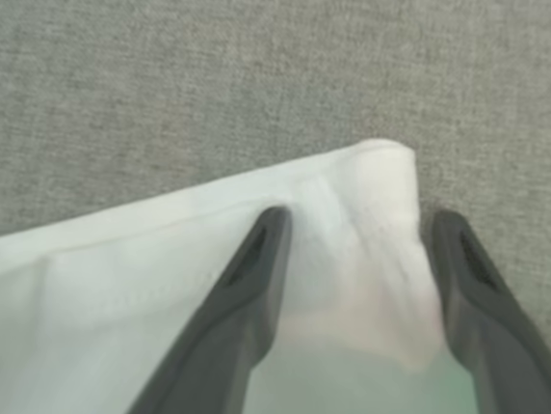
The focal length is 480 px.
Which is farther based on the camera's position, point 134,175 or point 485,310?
point 134,175

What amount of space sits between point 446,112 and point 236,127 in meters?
0.051

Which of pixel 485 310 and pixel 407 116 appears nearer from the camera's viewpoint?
pixel 485 310

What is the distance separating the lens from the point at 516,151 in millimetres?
107

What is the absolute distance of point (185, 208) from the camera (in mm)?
112

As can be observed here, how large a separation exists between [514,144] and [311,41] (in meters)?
0.057

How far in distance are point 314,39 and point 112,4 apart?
0.050 metres

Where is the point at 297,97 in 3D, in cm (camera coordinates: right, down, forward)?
(0.5, -2.6, 11.4)

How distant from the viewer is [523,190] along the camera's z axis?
0.106 metres

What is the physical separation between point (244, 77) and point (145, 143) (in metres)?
0.027

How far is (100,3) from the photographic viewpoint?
122 millimetres

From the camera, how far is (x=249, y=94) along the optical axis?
0.115m

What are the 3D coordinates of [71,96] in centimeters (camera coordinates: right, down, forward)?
(-4.7, -2.6, 11.8)

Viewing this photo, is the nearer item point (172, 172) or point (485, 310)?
point (485, 310)

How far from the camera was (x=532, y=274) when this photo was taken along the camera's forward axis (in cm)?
10.4

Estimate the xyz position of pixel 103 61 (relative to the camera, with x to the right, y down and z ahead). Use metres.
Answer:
(-0.040, -0.035, 0.119)

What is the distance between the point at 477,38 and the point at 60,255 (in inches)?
4.40

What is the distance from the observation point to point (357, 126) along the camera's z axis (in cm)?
11.1

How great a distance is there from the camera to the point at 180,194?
0.112m

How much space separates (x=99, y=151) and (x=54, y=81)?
22 mm

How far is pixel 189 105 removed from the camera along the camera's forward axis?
0.115m
